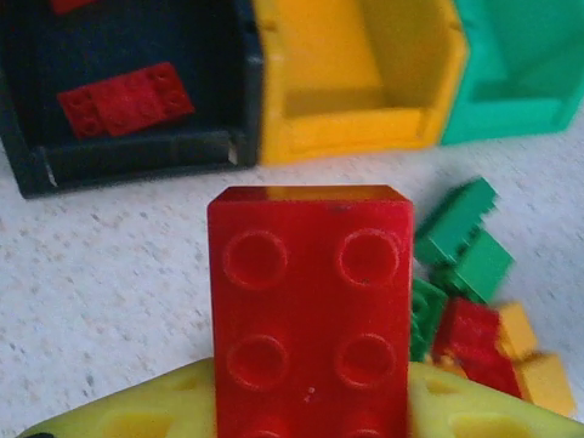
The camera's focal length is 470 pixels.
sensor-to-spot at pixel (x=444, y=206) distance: 12 inches
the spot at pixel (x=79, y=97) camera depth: 10 inches
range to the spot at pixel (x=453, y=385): 3 inches
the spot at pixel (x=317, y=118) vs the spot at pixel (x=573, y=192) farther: The spot at pixel (x=573, y=192)
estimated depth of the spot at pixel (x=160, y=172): 10 inches
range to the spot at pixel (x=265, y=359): 3 inches
